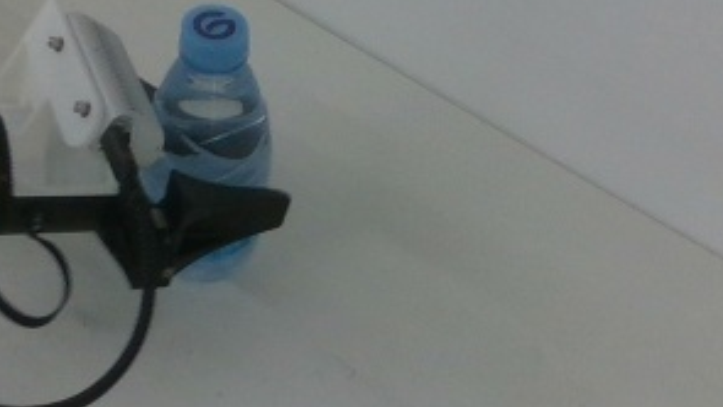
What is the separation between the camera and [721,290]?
2.225 ft

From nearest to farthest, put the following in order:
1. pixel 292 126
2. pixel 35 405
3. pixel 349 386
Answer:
pixel 35 405 < pixel 349 386 < pixel 292 126

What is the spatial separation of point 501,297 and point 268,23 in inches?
10.03

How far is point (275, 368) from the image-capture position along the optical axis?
1.955 feet

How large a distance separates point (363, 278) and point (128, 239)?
18.0 cm

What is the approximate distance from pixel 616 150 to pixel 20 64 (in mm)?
371

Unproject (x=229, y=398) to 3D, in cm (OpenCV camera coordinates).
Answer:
(-7.0, 10.3, 58.0)

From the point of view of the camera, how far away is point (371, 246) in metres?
0.658

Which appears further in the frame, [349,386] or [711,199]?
[711,199]

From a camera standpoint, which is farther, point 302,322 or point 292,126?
point 292,126

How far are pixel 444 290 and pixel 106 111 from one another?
265 mm

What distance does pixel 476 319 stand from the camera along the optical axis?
63.6 cm

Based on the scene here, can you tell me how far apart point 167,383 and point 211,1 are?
0.293m

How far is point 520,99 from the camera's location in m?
0.714

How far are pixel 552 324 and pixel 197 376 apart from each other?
0.208 meters

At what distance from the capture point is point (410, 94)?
2.425 feet

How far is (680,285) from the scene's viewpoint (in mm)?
676

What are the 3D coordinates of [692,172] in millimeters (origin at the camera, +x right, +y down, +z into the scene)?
(197, -18, 670)

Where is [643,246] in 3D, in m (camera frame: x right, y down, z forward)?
(0.174, 0.027, 0.691)

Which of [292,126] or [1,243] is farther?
[292,126]

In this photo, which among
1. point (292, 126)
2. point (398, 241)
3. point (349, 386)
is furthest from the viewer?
point (292, 126)

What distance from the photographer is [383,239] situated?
26.04 inches

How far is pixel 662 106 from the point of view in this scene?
0.651 m
